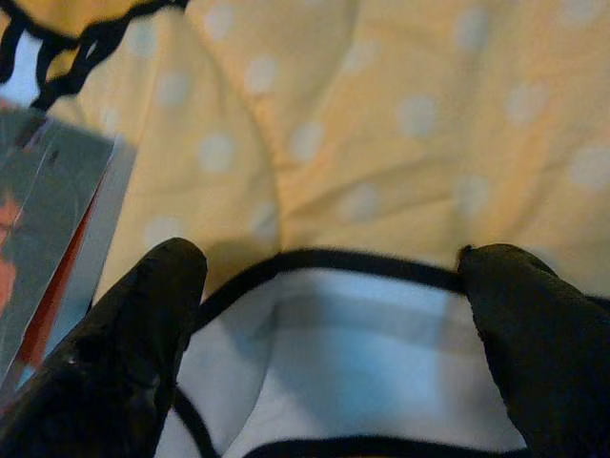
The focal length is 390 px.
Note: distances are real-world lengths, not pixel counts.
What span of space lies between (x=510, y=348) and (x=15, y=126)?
15.6cm

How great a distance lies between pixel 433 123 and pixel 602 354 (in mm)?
65

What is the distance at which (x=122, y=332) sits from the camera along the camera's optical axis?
2.49 inches

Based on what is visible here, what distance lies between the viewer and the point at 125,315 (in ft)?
0.216

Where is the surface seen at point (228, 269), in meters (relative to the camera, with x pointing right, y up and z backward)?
(-0.021, -0.012, -0.108)

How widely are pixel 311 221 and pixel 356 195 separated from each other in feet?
0.049

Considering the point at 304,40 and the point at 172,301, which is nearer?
the point at 172,301

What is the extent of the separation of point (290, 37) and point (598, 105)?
0.084 meters

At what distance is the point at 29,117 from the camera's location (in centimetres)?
12.8

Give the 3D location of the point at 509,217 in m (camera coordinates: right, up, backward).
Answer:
(0.056, 0.003, -0.103)

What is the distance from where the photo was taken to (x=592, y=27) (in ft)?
0.318

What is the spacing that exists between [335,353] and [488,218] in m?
0.056

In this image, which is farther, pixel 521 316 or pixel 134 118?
pixel 134 118

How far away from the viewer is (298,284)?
0.107 meters

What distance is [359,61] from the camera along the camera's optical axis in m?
0.107

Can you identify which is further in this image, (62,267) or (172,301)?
(62,267)

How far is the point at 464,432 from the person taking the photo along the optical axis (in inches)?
3.67

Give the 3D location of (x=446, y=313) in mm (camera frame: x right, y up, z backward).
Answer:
(38, -22, -100)

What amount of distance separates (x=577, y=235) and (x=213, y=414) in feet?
0.356

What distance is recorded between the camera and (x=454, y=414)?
9.5 centimetres

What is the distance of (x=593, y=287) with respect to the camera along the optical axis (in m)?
0.094
